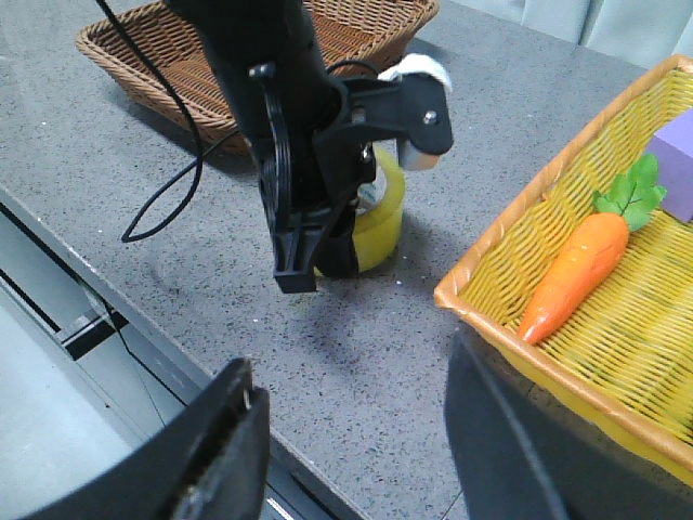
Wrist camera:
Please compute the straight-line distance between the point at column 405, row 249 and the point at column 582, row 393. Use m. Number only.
0.190

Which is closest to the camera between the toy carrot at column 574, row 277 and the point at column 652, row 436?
point at column 652, row 436

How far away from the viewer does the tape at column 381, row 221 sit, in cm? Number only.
39.0

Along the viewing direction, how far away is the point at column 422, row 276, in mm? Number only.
421

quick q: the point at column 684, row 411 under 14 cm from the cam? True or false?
false

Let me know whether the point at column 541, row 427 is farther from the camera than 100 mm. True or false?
false

